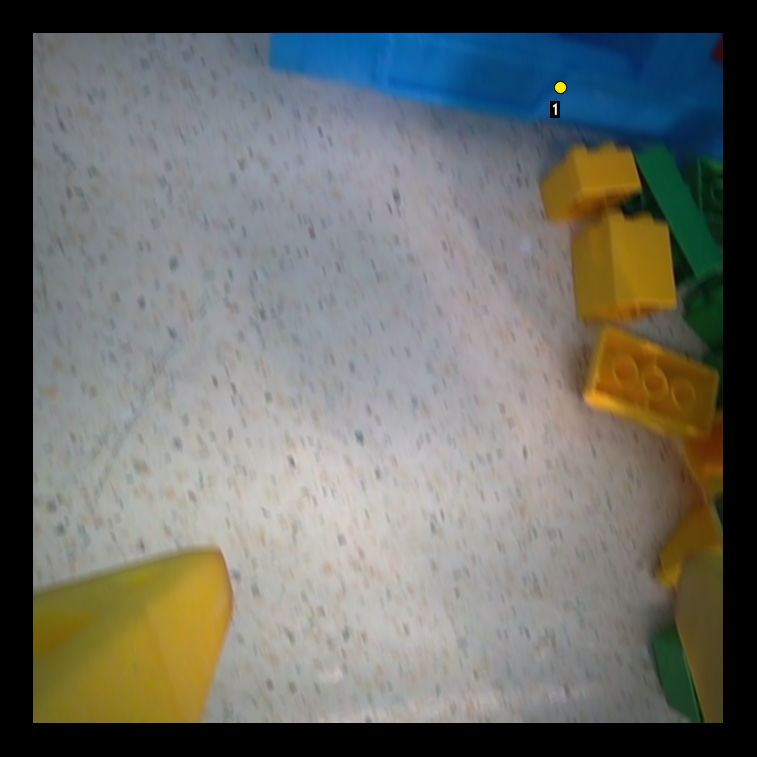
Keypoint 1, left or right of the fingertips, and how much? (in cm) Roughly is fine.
Estimate: 4cm right.
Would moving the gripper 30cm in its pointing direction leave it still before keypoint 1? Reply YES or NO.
NO
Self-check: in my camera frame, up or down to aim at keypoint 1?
Head up to aim at keypoint 1.
